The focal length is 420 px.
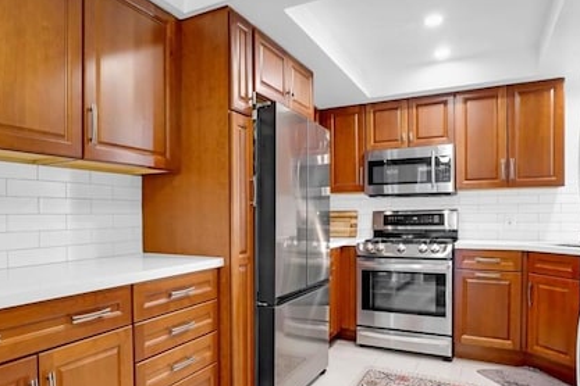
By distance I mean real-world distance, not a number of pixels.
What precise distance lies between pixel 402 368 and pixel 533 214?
1.79m

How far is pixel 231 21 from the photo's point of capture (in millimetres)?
2235

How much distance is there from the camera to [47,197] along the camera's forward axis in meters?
1.88

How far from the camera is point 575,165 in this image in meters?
3.77

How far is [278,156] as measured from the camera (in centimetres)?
240

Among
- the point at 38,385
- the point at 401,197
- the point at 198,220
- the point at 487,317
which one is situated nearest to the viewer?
the point at 38,385

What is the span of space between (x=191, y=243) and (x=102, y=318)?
839mm

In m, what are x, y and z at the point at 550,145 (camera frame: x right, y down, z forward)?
(2.04, -0.37, 3.64)

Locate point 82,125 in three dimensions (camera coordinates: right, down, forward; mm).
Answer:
(-903, -292, 1732)

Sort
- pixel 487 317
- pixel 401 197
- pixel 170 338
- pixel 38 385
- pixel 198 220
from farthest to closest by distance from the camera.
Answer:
pixel 401 197, pixel 487 317, pixel 198 220, pixel 170 338, pixel 38 385

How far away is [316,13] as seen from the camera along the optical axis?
272cm

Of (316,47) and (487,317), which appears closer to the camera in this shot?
(316,47)

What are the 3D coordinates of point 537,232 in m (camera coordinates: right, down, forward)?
(2.08, 0.35, 3.86)

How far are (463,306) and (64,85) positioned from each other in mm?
3232

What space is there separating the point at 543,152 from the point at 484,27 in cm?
119

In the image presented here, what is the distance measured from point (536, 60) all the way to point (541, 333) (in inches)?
80.1

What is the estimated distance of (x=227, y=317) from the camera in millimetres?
2186

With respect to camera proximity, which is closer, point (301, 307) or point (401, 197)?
point (301, 307)

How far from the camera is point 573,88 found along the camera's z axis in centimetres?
374

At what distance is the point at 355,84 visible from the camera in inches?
141

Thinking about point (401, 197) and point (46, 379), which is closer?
point (46, 379)

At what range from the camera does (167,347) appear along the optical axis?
1.80m

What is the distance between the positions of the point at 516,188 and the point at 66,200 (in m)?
3.52
